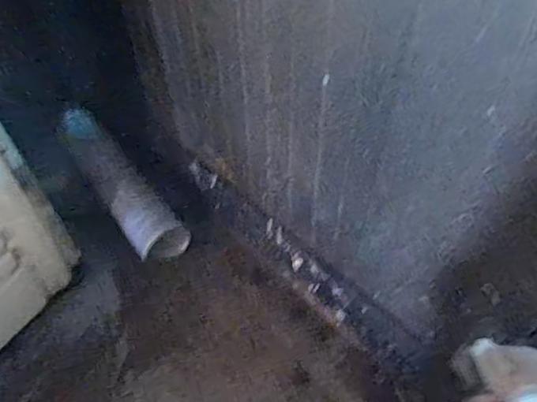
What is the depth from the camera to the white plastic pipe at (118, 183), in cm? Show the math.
Opposite edges: (63, 113), (178, 256)
Real size across the line of sight ≈ 25.6 cm
Size in pixels = √((178 - 63)² + (256 - 113)²) = 184 px
Focal length ≈ 530 px
Depth = focal length · real size / size in pixels = 530 · 25.6 / 184 = 73.7 cm
